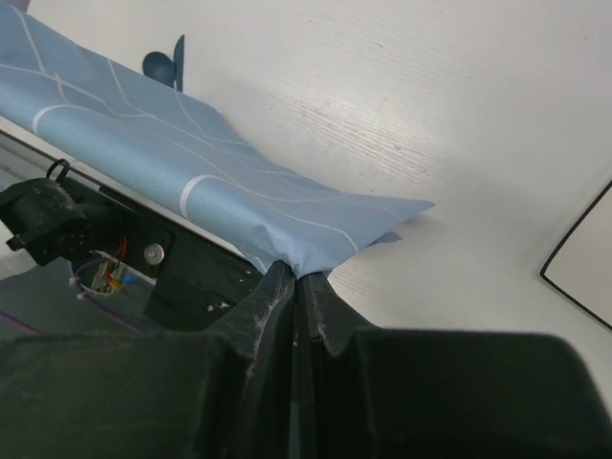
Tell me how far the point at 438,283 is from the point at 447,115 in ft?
0.628

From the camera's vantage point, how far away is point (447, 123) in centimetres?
42.2

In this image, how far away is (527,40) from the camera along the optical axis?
40.0cm

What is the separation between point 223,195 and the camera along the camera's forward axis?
0.497 feet

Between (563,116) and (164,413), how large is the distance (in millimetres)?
483

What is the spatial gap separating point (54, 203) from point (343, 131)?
0.332 metres

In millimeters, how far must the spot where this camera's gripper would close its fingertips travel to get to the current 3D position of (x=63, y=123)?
130

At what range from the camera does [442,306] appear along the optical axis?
16.96 inches

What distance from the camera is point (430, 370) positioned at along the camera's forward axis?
0.032 metres

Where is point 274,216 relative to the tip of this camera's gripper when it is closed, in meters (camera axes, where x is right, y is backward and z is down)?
(-0.009, -0.003, -0.023)

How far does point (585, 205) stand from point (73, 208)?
0.554m

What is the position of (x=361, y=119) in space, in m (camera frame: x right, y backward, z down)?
(0.069, -0.443, -0.127)

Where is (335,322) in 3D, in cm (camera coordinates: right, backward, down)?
(0.7, -8.8, 2.3)

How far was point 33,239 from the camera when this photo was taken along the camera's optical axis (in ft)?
1.224

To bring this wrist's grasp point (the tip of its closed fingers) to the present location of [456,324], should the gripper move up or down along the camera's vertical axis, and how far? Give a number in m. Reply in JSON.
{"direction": "down", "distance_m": 0.094}

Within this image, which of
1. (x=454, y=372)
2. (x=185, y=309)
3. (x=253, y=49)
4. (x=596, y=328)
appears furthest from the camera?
(x=185, y=309)

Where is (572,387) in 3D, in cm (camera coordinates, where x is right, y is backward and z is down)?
(2.2, -3.1, 1.3)

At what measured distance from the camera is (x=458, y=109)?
41.8cm

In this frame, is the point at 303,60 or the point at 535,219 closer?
the point at 535,219

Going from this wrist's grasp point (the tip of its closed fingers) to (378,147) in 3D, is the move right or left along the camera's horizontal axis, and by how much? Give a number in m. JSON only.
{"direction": "right", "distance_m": 0.090}

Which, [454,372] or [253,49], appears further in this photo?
[253,49]

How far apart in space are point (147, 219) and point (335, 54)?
322 millimetres

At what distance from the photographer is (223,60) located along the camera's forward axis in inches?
18.89

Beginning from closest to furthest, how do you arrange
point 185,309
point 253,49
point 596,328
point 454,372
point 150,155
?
point 454,372 < point 150,155 < point 596,328 < point 253,49 < point 185,309

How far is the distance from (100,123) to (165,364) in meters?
0.180

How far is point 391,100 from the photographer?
43.4 cm

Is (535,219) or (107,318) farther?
(107,318)
